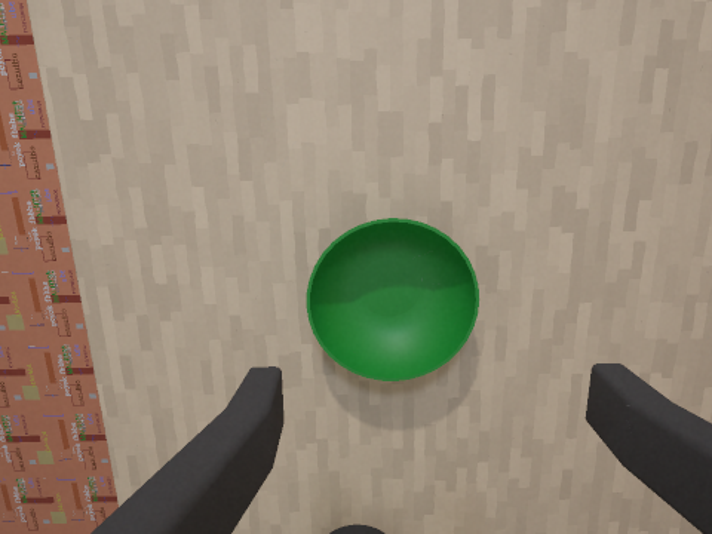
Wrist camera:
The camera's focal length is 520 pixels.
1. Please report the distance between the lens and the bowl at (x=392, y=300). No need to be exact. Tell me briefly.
The bowl at (x=392, y=300) sits about 0.48 meters away.
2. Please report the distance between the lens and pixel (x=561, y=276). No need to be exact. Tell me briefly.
Pixel (x=561, y=276) sits about 0.48 meters away.
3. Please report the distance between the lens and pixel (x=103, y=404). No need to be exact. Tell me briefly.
Pixel (x=103, y=404) sits about 0.52 meters away.
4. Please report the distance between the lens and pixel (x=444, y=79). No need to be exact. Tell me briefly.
Pixel (x=444, y=79) sits about 0.43 meters away.
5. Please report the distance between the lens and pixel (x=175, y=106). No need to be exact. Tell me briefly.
Pixel (x=175, y=106) sits about 0.44 meters away.
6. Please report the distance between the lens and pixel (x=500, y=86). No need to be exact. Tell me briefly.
Pixel (x=500, y=86) sits about 0.43 meters away.
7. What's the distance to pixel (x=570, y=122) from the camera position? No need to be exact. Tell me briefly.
Approximately 0.44 meters.
